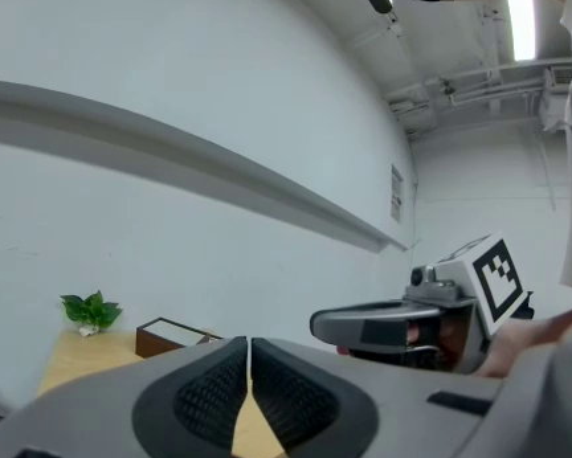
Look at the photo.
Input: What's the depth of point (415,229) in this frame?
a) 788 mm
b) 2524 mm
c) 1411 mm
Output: b
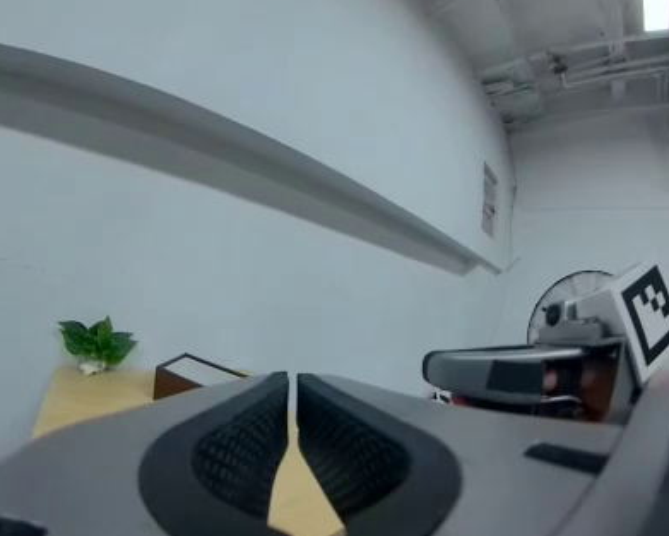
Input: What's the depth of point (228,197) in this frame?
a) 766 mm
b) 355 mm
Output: a
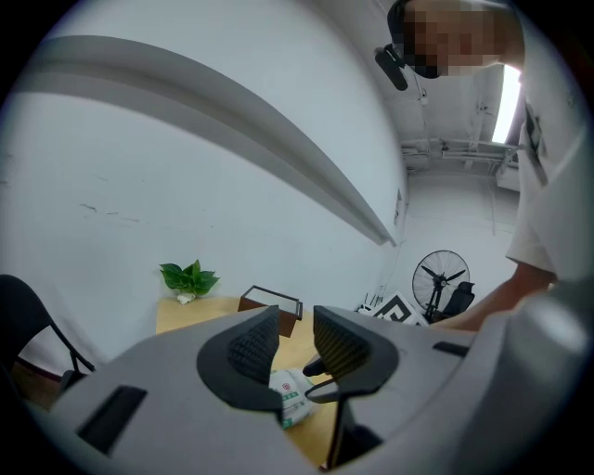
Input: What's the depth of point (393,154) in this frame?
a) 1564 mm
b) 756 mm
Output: a
